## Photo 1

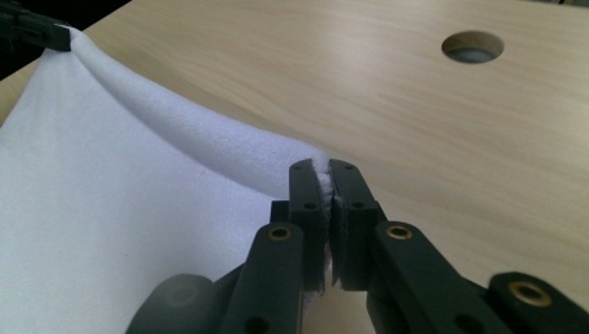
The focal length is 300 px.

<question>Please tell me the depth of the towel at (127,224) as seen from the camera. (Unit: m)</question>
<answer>~0.204 m.</answer>
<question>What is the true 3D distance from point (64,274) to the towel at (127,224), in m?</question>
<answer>~0.053 m.</answer>
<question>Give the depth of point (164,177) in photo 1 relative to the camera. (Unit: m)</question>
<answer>~0.208 m.</answer>
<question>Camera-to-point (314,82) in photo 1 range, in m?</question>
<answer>~0.296 m.</answer>
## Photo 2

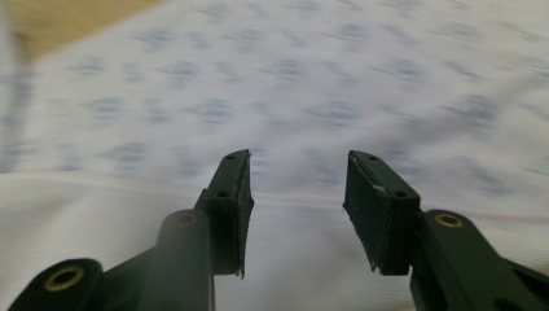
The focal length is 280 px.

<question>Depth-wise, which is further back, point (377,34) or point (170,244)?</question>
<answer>Point (377,34).</answer>
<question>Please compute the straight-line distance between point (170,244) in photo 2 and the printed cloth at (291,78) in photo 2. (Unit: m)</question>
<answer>~0.169 m.</answer>
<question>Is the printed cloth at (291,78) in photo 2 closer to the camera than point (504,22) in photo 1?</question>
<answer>Yes.</answer>
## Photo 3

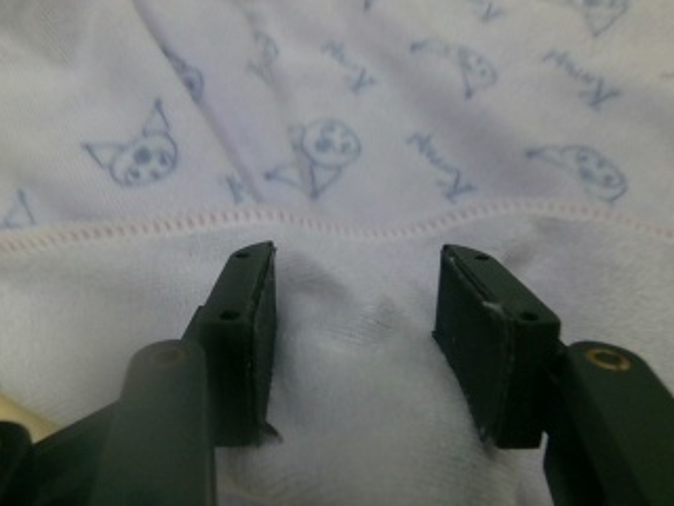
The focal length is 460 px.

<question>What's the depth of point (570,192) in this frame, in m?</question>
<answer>~0.135 m.</answer>
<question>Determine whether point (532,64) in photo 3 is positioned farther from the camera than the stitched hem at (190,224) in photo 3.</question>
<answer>Yes.</answer>
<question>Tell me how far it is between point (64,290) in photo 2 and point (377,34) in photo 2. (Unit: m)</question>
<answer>~0.241 m.</answer>
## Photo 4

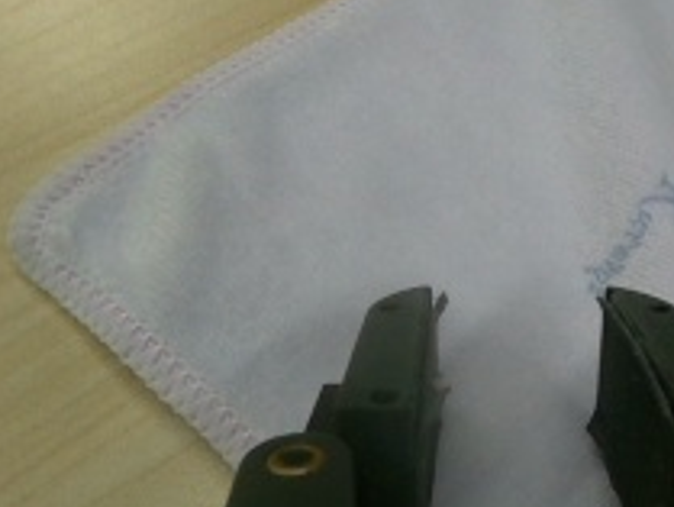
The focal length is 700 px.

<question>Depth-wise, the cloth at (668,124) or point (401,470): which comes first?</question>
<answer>Point (401,470).</answer>
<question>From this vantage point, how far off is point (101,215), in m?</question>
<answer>~0.138 m.</answer>
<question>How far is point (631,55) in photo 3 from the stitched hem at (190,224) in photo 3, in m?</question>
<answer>~0.170 m.</answer>
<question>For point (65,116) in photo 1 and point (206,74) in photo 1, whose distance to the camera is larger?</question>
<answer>Point (206,74) in photo 1.</answer>
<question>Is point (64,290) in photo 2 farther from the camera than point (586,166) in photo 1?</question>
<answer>No.</answer>
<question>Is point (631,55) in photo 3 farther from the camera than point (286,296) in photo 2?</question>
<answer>Yes.</answer>
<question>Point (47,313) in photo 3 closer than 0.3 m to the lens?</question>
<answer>Yes.</answer>
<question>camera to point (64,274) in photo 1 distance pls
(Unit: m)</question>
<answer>~0.201 m.</answer>
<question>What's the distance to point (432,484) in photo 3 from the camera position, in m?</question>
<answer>~0.087 m.</answer>
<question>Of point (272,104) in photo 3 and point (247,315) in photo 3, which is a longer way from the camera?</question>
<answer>Point (272,104) in photo 3.</answer>
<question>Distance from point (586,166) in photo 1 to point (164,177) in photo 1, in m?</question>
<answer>~0.275 m.</answer>
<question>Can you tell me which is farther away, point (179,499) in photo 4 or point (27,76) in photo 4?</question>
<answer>Point (27,76) in photo 4.</answer>
